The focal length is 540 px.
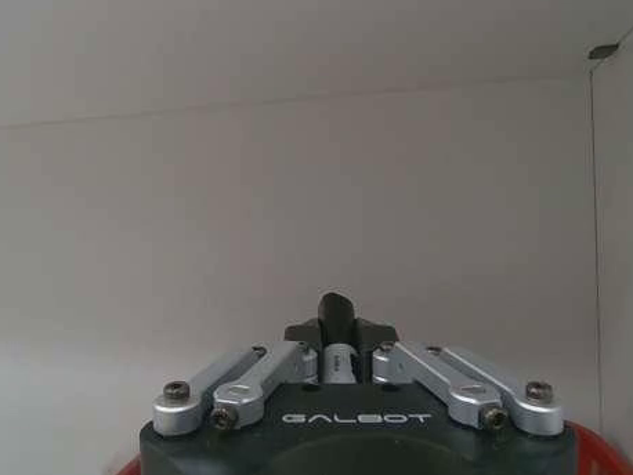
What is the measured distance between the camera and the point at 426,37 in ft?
0.81

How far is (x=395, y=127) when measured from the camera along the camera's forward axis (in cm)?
36.1

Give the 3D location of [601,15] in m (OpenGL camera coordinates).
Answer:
(0.121, 0.095, -0.226)

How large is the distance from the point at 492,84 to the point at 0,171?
1.290 ft

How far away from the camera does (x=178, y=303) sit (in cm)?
40.8

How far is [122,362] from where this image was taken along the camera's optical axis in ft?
1.39

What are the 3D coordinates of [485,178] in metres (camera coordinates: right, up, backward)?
(0.109, 0.038, -0.348)

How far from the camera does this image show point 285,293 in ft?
1.27

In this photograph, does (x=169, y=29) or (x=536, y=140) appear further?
(x=536, y=140)

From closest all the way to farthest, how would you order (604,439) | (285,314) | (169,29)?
1. (169,29)
2. (604,439)
3. (285,314)

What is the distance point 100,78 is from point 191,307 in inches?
7.07

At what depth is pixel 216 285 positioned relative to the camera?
0.40 m

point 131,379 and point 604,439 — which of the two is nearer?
point 604,439

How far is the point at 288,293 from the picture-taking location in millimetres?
386

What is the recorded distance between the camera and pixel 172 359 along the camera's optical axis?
41.2 cm

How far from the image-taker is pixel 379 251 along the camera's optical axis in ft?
1.21

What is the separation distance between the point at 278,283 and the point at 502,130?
0.599 feet

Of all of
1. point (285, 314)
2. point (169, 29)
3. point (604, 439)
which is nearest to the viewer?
point (169, 29)

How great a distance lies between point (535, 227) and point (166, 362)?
0.28 metres

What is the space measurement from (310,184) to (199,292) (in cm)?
11.6

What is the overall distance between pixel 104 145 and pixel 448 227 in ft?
0.88

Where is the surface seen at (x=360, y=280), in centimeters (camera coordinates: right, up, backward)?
(2.9, -2.9, -37.2)

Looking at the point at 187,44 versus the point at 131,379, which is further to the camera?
the point at 131,379
